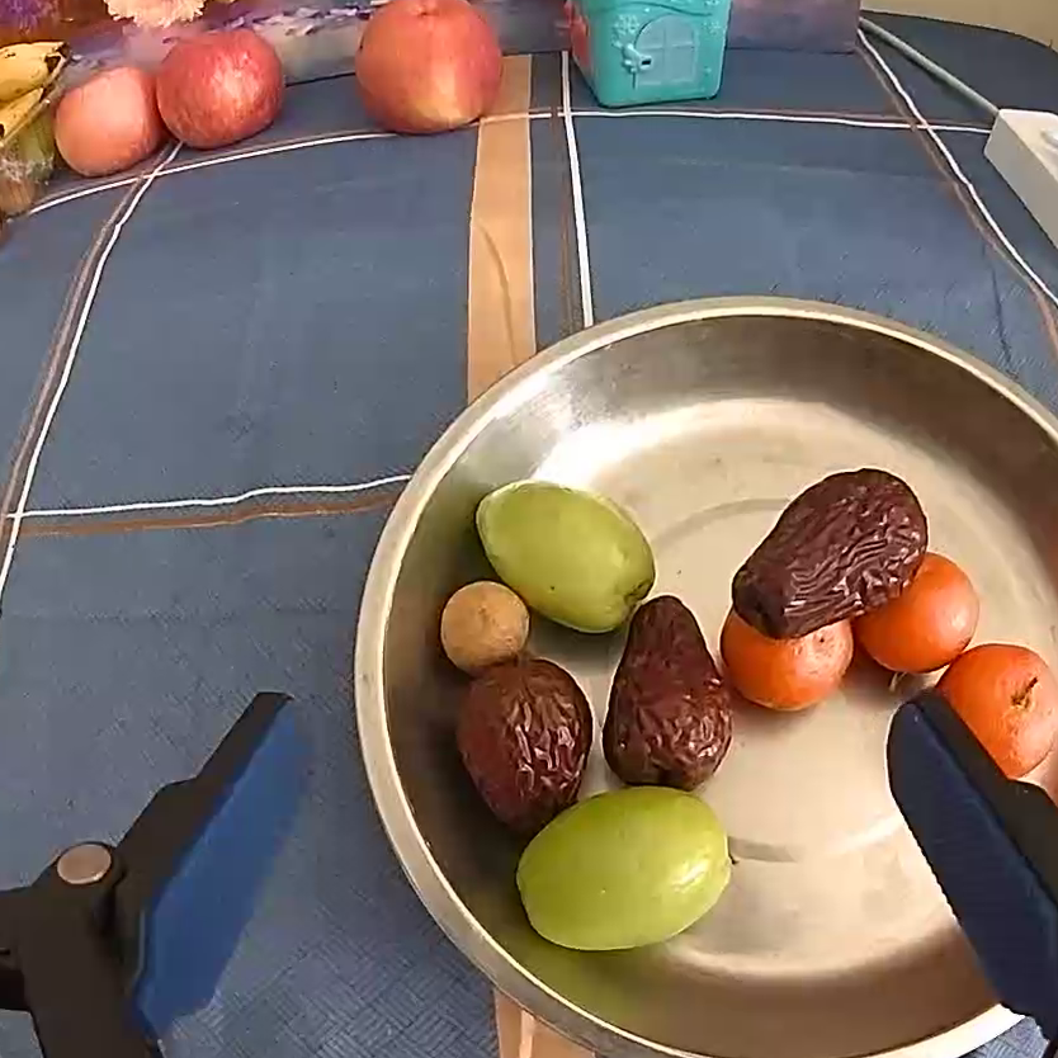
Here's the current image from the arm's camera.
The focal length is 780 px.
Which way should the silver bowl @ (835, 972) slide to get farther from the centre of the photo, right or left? right
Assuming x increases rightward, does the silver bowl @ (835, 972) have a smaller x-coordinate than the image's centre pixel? no
